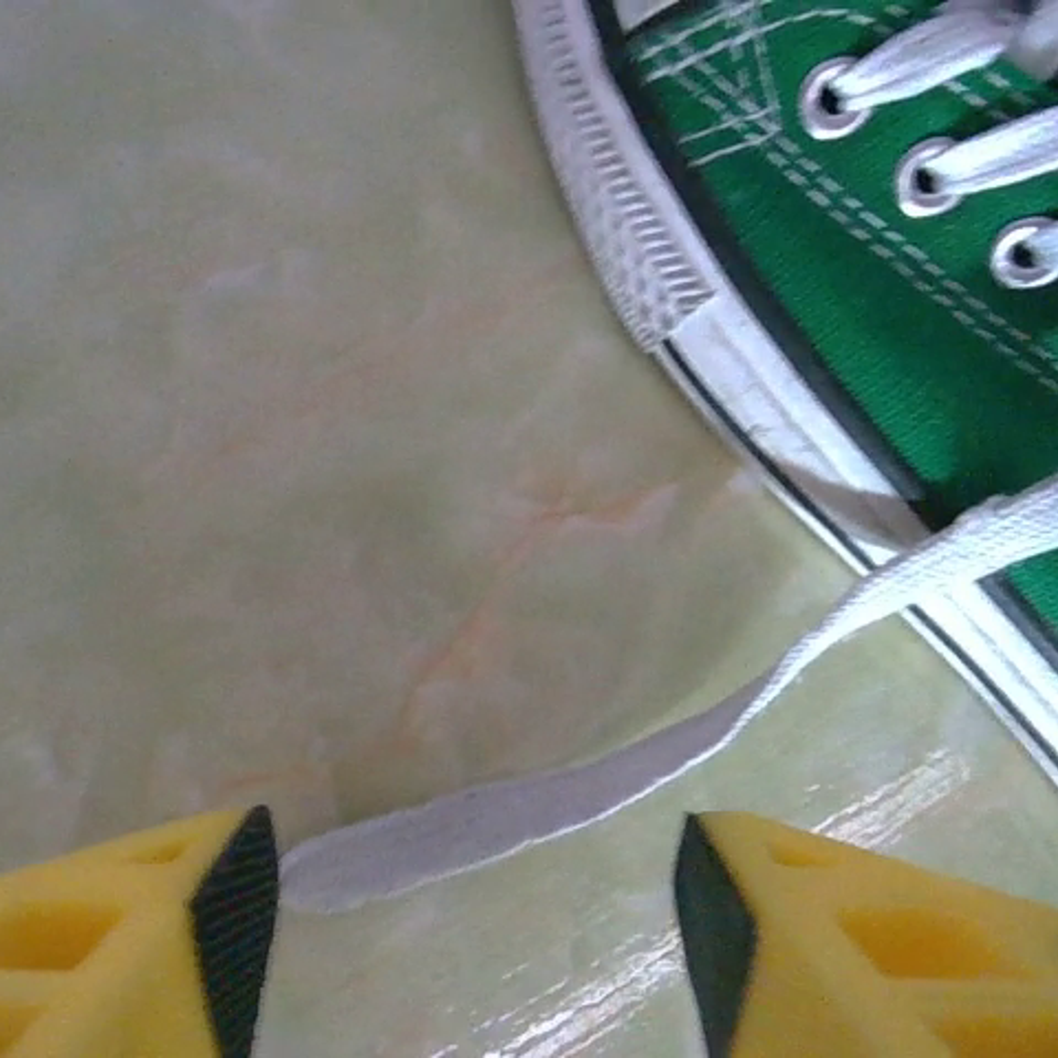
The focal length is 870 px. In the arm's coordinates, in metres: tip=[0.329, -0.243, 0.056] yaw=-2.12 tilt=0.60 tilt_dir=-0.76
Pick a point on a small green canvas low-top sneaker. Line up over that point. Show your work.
Small green canvas low-top sneaker: at (876, 221)
Going straight down, the gripper lands at: (439, 737)
Error right in the image ≈ 0.056 m
Error up in the image ≈ 0.074 m
Image right, in the arm's axes = (cos(yaw), sin(yaw)) = (cos(-2.12), sin(-2.12)) = (-0.522, -0.853)
Image up, in the arm's axes = (-sin(yaw), cos(yaw)) = (0.853, -0.522)
Move = error right × image right + error up × image up = 0.056 × (-0.522, -0.853) + 0.074 × (0.853, -0.522) = (0.034, -0.086) m
Goal = tip + move = (0.329, -0.243) + (0.034, -0.086) = (0.363, -0.329) m
Distance to move = √(0.034² + (-0.086)²) = 0.092 m
Already lined up (within 0.02 m)? 0.092 ≥ 0.02, so no
